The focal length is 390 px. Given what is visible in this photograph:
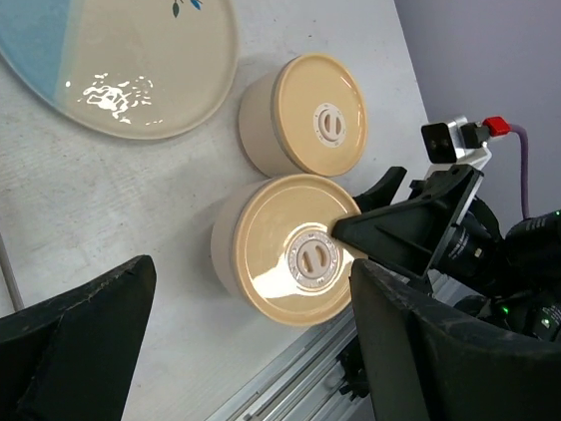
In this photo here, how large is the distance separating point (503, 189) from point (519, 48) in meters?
0.214

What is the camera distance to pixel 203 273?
0.361m

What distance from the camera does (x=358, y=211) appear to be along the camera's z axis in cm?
32.0

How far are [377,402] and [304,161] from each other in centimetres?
25.7

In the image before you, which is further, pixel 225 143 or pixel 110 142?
pixel 225 143

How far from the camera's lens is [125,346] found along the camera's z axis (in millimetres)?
117

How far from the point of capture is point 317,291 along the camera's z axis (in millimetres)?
302

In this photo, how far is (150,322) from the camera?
0.328 meters

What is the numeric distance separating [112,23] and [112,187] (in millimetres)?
131

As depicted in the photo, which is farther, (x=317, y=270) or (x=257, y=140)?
(x=257, y=140)

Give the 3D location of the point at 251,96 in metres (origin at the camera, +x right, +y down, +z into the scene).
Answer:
(-0.028, -0.108, 0.375)

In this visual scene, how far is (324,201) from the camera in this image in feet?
1.025

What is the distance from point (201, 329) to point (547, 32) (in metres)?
0.557

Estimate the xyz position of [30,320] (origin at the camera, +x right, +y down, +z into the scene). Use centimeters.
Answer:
(-5.4, 2.4, 8.2)

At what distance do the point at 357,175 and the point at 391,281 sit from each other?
1.307 ft

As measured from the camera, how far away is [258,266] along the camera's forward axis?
0.280m

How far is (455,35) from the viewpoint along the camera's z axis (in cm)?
58.6

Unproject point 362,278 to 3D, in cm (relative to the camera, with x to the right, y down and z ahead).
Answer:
(2.7, 2.3, 13.0)

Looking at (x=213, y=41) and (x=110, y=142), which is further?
(x=213, y=41)

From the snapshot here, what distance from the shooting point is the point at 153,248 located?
333mm

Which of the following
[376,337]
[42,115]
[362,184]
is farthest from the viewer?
[362,184]

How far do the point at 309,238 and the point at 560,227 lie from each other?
0.193 m

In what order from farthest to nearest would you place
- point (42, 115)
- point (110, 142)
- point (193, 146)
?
point (193, 146)
point (110, 142)
point (42, 115)
